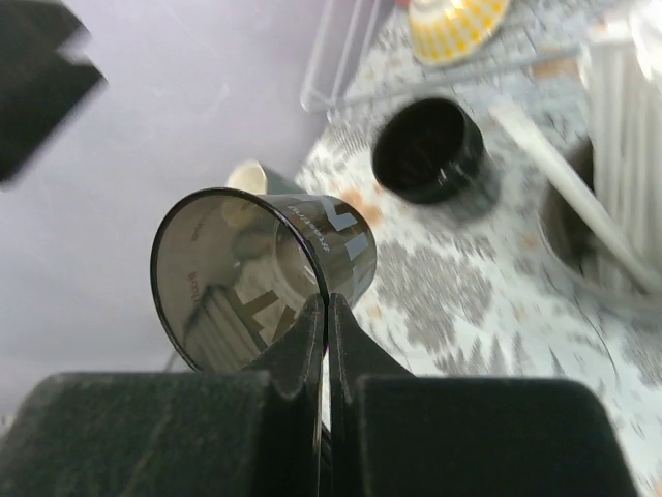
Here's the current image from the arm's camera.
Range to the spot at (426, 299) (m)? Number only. 0.44
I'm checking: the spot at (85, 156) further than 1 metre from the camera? nope
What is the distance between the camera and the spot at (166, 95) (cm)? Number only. 49
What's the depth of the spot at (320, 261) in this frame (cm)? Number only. 14
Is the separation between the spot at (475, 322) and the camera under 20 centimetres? nope
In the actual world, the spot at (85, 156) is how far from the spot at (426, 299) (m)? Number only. 0.42
